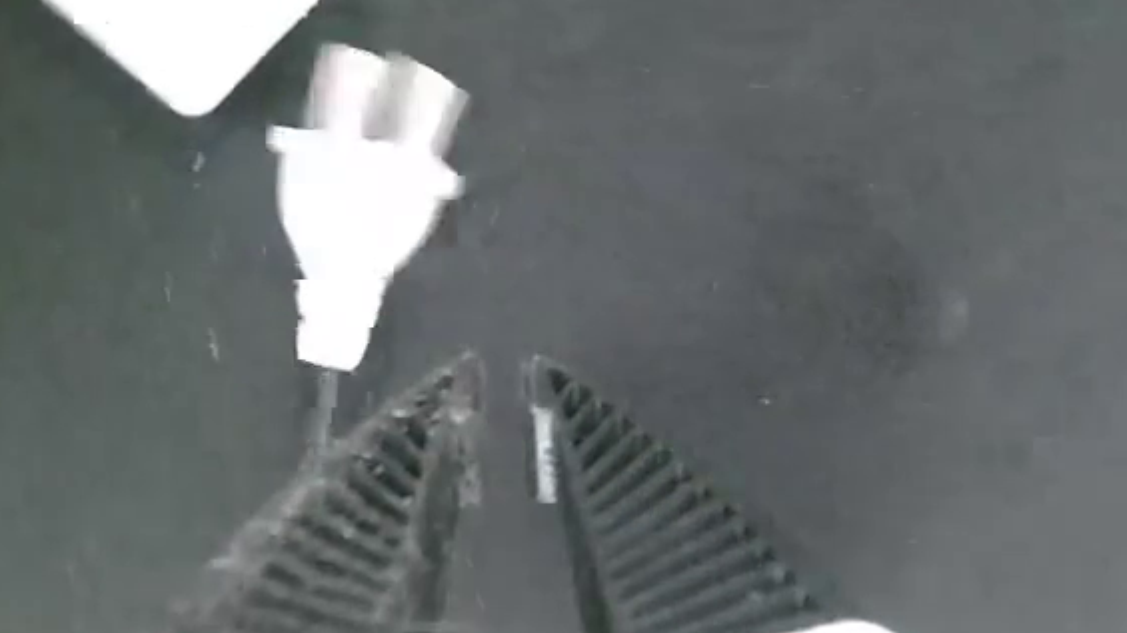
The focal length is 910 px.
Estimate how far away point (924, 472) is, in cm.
21.9
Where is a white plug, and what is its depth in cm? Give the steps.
Location: (366, 178)
Edge pixels: (281, 164), (420, 246)
Span in pixels = √((420 − 281)² + (246 − 164)²) = 161 px
Real span ≈ 2.8 cm
Depth = focal length × real span / span in pixels = 910 × 2.8 / 161 = 15.8 cm
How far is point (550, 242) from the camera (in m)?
0.174
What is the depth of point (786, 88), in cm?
18.3
